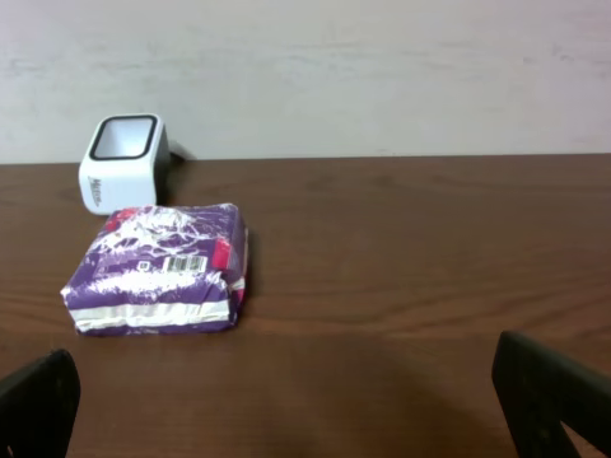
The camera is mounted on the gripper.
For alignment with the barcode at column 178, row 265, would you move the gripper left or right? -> left
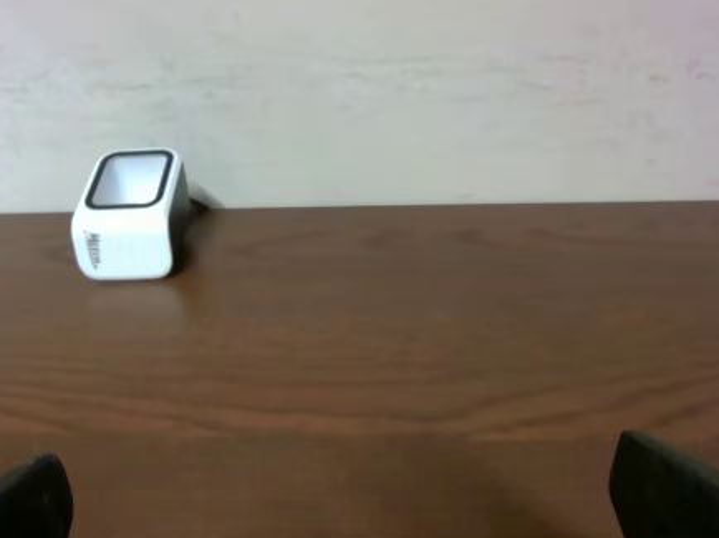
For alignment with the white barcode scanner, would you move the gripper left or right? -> left
